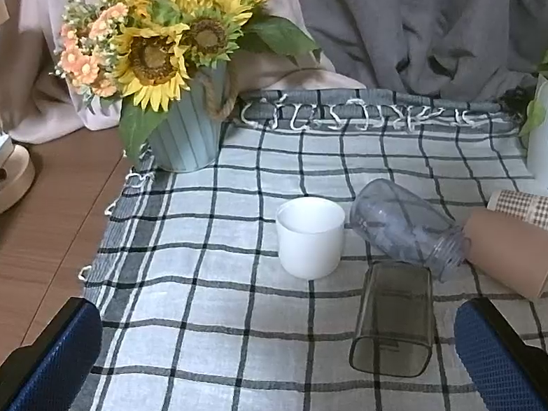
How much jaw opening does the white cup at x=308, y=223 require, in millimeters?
63mm

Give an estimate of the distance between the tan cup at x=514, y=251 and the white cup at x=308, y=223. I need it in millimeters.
213mm

